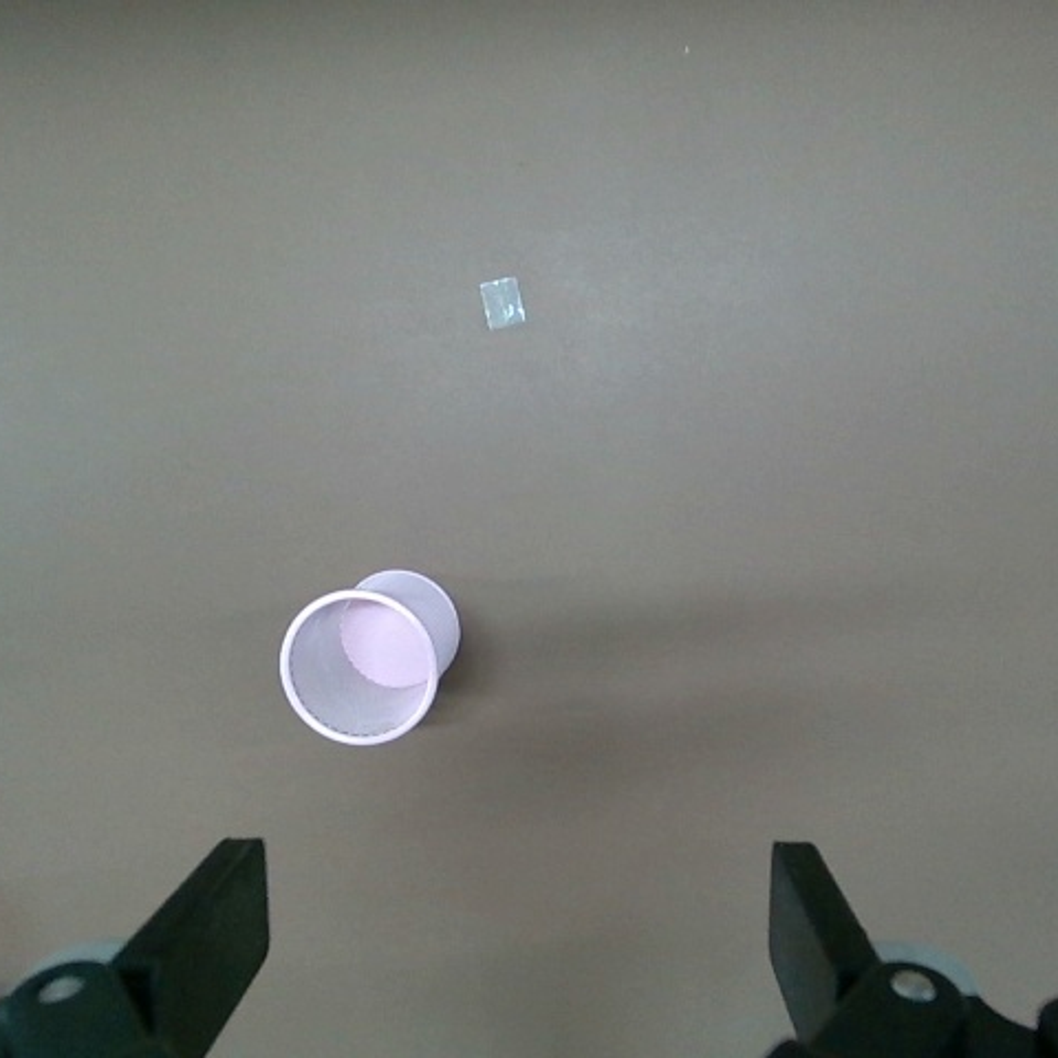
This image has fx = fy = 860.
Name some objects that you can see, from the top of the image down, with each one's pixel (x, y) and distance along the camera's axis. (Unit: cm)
1. clear tape piece: [501, 298]; 53.8 cm
2. white cup: [364, 664]; 55.1 cm

